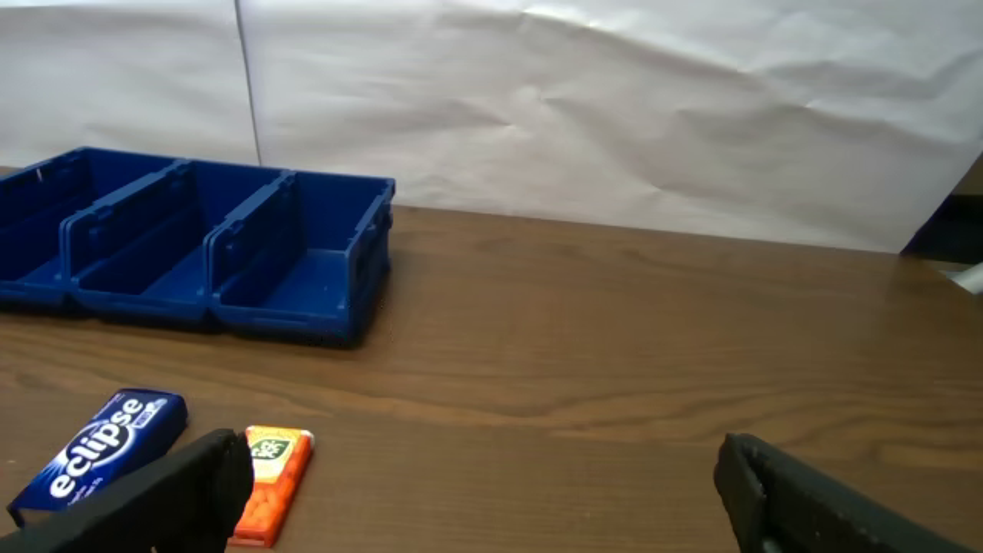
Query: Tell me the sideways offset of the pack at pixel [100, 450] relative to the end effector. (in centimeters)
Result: Left 19.6 cm
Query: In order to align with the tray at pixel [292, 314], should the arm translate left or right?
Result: Left
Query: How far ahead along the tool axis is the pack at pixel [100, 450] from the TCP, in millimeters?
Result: 102 mm
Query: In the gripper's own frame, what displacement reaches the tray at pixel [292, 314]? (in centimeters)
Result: Left 14.2 cm, then down 11.4 cm, then forward 22.4 cm
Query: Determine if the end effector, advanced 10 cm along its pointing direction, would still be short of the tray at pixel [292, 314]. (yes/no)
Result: Yes
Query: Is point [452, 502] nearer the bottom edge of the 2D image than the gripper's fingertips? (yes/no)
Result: Yes
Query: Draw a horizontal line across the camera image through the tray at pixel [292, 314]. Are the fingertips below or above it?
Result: Below
